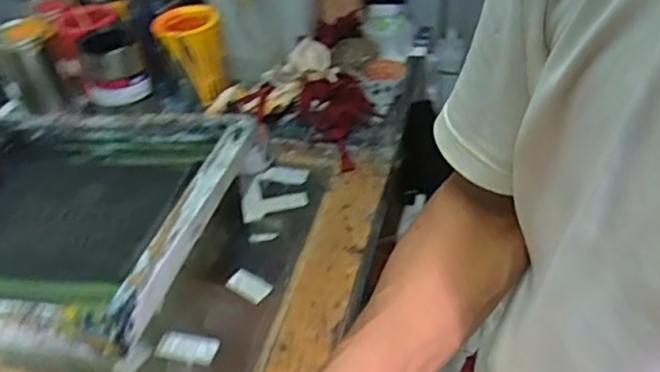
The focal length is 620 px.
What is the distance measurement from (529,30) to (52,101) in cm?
96.8

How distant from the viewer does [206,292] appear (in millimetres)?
769

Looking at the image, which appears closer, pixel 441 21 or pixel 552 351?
pixel 552 351

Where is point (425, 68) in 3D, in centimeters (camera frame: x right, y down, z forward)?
(17.9, -22.1, 116.5)

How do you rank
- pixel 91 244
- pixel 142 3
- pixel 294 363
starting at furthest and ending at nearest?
pixel 142 3 > pixel 91 244 > pixel 294 363

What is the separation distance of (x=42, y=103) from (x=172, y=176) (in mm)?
359

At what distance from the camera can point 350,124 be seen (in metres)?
0.991

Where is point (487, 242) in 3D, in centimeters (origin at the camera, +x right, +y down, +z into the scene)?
(11.4, 4.1, 44.9)

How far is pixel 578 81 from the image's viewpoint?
29.0 cm

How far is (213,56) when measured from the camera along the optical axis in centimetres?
105.6

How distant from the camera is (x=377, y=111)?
3.324 ft

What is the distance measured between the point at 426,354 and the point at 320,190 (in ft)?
1.626

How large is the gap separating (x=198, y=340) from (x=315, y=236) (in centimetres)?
20.6

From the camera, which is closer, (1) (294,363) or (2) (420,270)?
(2) (420,270)

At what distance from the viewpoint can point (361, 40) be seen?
3.730ft

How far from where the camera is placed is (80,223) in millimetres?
824

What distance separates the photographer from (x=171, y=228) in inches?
28.31

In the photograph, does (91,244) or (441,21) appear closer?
(91,244)

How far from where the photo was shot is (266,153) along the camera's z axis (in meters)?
0.925

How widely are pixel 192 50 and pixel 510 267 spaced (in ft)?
2.438

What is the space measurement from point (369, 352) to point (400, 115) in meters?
0.650

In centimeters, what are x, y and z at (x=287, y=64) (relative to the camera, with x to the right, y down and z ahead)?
(-7.3, -21.0, 107.0)

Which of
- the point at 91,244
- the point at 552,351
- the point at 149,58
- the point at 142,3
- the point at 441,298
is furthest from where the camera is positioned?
the point at 142,3
